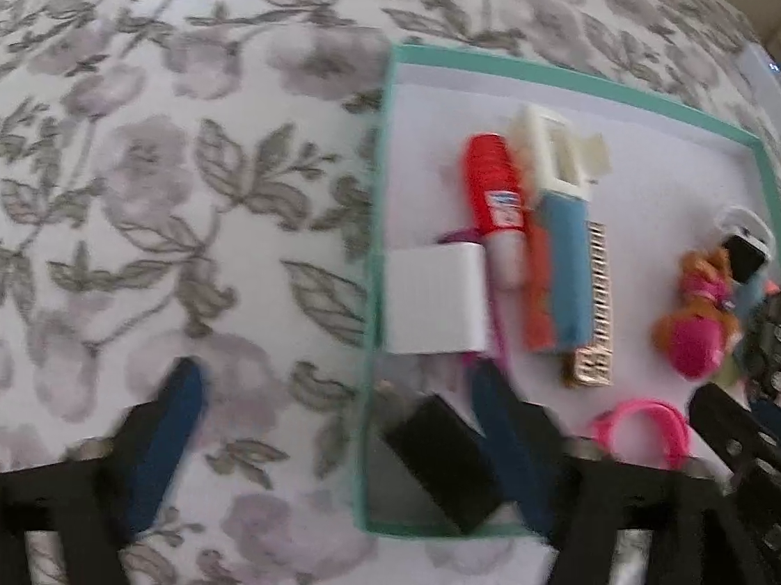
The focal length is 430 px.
Ranked by vertical place in the image, with rank 1 nearest the top edge, which of the pink watch near (674, 428) or the white charger near (434, 290) has the higher-numbered rank? Return JSON. -> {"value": "the pink watch"}
Would a gripper moving from the pink watch near (674, 428) to the white charger near (434, 290) need to go leftward in the frame? Return JSON. -> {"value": "yes"}
In image coordinates where y increases downward, which object has the smaller y value: the white charger near (434, 290) or the pink watch near (674, 428)? Return JSON. -> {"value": "the white charger"}
